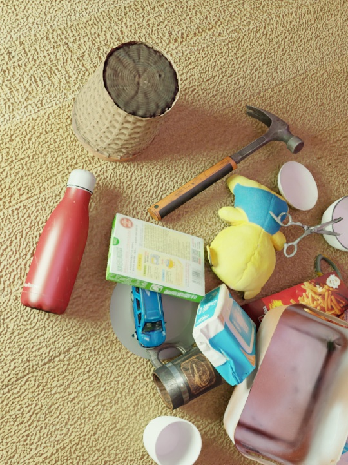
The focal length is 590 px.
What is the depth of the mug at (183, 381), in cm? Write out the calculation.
Opposite edges: (159, 392), (212, 365)
Real size ≈ 10.4 cm
Size in pixels = √((212 − 159)² + (392 − 365)²) = 59 px
Depth = focal length × real size / size in pixels = 590 × 10.4 / 59 = 104.0 cm
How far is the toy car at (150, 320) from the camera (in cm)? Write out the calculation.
Opposite edges: (145, 289), (152, 347)
Real size ≈ 10.0 cm
Size in pixels = √((152 − 145)² + (347 − 289)²) = 58 px
Depth = focal length × real size / size in pixels = 590 × 10.0 / 58 = 101.7 cm
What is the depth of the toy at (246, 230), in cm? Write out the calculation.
Opposite edges: (264, 186), (232, 290)
Real size ≈ 20.3 cm
Size in pixels = √((264 − 232)² + (290 − 186)²) = 109 px
Depth = focal length × real size / size in pixels = 590 × 20.3 / 109 = 109.9 cm
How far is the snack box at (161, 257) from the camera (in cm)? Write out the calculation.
Opposite edges: (109, 245), (204, 269)
Real size ≈ 17.0 cm
Size in pixels = √((204 − 109)² + (269 − 245)²) = 98 px
Depth = focal length × real size / size in pixels = 590 × 17.0 / 98 = 102.3 cm
